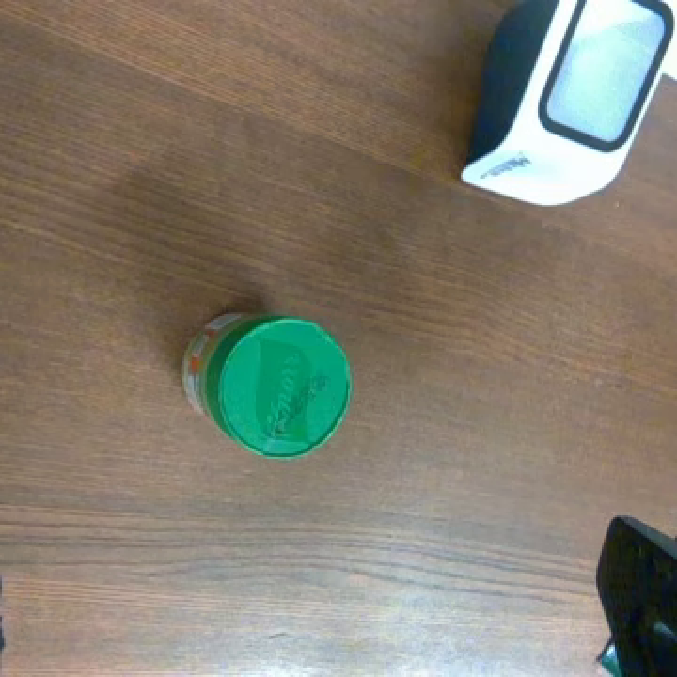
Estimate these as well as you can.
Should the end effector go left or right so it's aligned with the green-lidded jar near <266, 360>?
left

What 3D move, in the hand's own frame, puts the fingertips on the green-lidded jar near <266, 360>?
16 mm left; 58 mm down; 173 mm forward

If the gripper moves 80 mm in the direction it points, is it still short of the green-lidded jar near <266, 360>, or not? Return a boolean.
true

